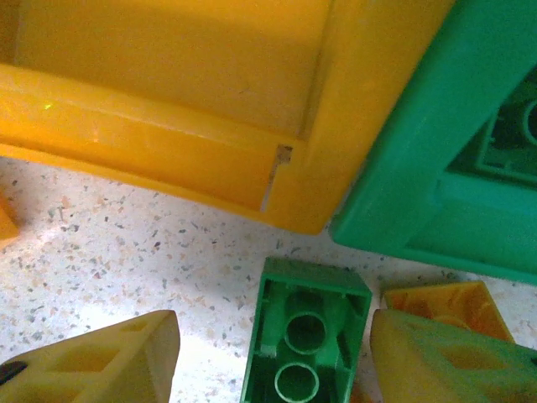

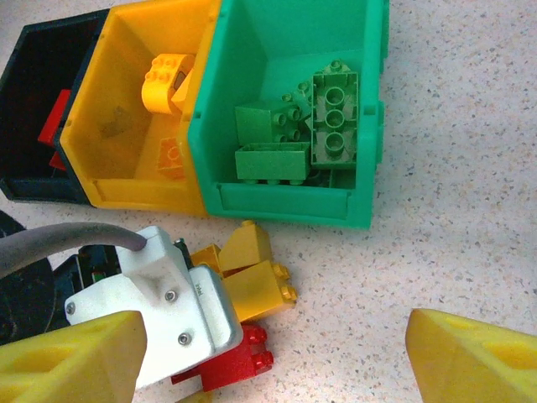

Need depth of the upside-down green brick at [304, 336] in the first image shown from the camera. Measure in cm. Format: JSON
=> {"result_cm": 9.9}
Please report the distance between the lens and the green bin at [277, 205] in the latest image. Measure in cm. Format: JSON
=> {"result_cm": 22.9}
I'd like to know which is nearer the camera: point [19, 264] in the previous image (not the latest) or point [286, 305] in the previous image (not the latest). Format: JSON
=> {"result": "point [286, 305] in the previous image (not the latest)"}
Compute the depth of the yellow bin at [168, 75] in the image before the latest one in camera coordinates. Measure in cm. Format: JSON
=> {"result_cm": 10.7}
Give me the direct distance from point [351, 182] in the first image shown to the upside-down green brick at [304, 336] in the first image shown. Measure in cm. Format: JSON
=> {"result_cm": 5.6}
